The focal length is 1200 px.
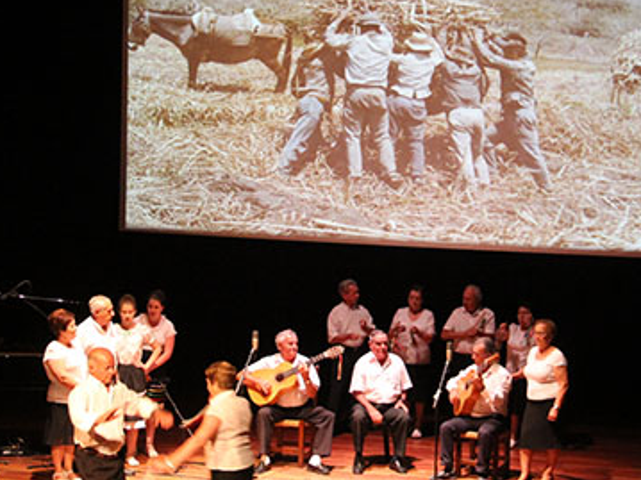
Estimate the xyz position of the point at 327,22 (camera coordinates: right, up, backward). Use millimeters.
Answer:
(67, 2003, -11117)

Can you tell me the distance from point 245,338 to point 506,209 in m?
3.38

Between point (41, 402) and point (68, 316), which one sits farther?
point (41, 402)

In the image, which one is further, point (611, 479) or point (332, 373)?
point (332, 373)

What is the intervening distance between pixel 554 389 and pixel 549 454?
634 millimetres

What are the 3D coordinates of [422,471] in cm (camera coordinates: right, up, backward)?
(82, -187, -961)

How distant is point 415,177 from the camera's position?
35.9ft

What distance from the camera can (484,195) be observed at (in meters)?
10.8

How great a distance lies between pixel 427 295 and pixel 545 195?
191 cm

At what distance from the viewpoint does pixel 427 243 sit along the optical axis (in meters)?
10.9

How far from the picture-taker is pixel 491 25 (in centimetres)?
1071

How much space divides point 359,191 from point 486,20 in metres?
1.92

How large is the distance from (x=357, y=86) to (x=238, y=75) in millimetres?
1179

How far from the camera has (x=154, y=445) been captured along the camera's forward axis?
1052cm

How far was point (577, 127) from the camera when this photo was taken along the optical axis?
10.6 m

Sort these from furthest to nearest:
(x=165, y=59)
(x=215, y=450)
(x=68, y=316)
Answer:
(x=165, y=59)
(x=68, y=316)
(x=215, y=450)

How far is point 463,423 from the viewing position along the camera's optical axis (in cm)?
928

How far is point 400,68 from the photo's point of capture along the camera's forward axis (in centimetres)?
1096

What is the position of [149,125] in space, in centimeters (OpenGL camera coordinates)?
(-166, 111, -1174)

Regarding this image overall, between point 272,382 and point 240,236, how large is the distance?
2.26 m

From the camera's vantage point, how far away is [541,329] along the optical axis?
895 cm

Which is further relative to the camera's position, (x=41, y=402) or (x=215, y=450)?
(x=41, y=402)

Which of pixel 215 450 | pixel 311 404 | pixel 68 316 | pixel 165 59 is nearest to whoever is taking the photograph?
pixel 215 450
